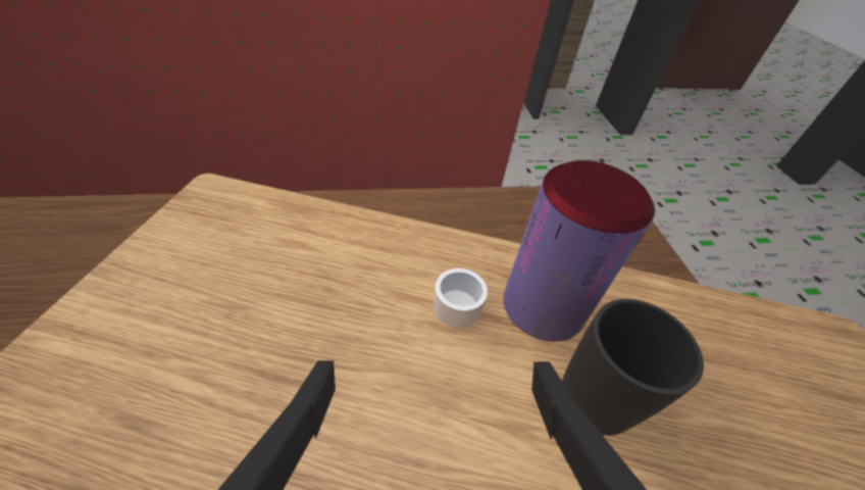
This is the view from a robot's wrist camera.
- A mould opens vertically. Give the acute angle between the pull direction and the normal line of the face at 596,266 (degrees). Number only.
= 90
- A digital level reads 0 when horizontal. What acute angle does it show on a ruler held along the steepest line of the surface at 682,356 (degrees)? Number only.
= 89
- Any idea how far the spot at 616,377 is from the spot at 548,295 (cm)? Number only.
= 7
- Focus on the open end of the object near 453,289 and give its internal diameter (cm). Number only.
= 3
